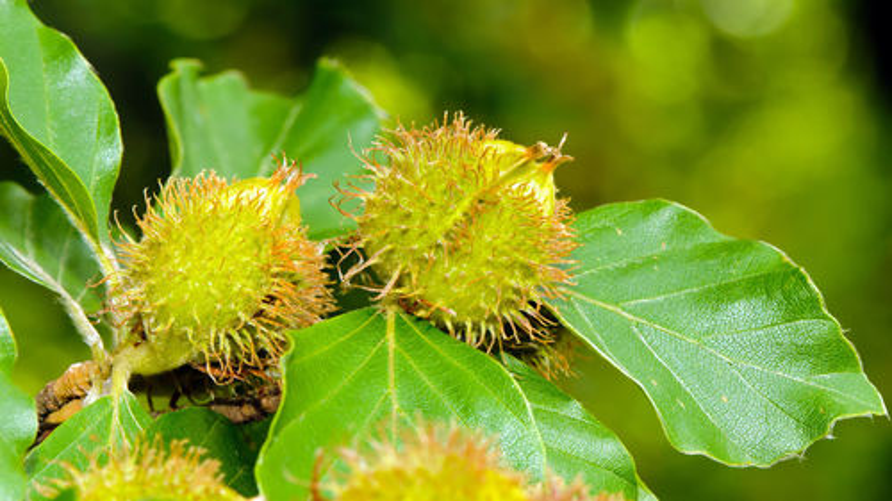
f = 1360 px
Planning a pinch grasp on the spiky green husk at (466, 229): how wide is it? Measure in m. 0.023 m
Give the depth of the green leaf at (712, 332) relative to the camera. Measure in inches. 5.3 in
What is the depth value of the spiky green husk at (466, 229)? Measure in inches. 4.9 in
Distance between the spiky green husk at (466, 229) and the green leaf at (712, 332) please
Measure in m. 0.029 m
